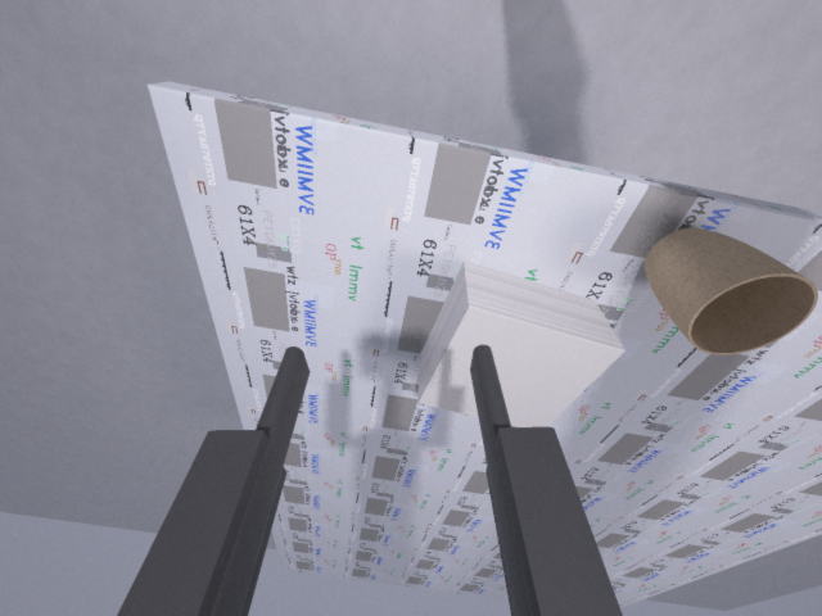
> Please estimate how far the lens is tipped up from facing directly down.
38 deg
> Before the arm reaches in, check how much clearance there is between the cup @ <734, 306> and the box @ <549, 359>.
3.9 cm
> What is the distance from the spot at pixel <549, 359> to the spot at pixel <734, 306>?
14.9 cm
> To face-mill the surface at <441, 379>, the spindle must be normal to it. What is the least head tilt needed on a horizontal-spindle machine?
90 deg
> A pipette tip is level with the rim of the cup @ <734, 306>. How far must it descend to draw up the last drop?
8.1 cm
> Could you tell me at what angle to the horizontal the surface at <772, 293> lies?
88 deg
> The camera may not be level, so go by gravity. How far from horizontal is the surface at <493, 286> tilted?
90 deg
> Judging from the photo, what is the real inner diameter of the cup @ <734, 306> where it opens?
6.7 cm
